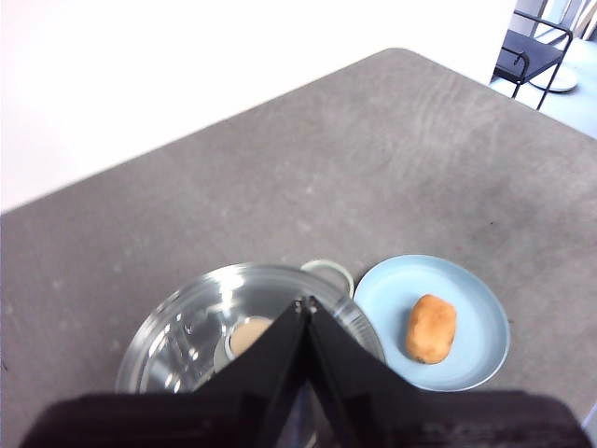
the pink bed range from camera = no pink bed in view
